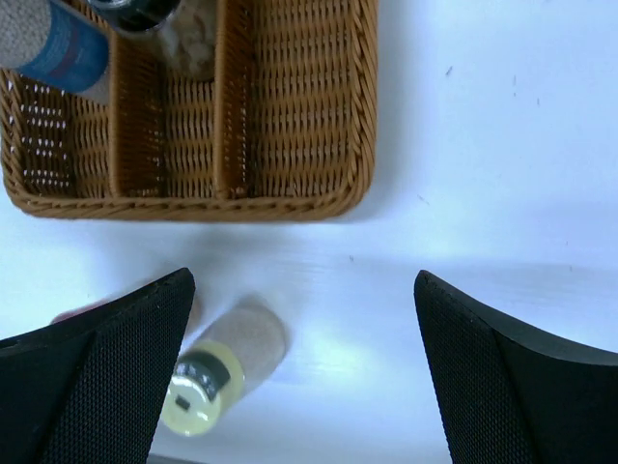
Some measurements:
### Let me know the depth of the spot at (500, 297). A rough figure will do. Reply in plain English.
The picture puts the spot at (500, 297) at a depth of 28 cm.

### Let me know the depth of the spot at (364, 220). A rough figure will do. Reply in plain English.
The picture puts the spot at (364, 220) at a depth of 30 cm.

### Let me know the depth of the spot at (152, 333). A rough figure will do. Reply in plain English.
The picture puts the spot at (152, 333) at a depth of 11 cm.

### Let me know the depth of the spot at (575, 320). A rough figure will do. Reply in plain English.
The picture puts the spot at (575, 320) at a depth of 27 cm.

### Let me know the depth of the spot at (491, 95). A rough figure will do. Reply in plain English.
The picture puts the spot at (491, 95) at a depth of 28 cm.

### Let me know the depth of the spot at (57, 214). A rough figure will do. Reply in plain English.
The picture puts the spot at (57, 214) at a depth of 29 cm.

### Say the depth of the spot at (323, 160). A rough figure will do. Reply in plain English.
The estimated depth of the spot at (323, 160) from the camera is 30 cm.

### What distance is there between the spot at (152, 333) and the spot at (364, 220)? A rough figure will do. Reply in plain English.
A straight line from the spot at (152, 333) to the spot at (364, 220) would be 21 cm long.

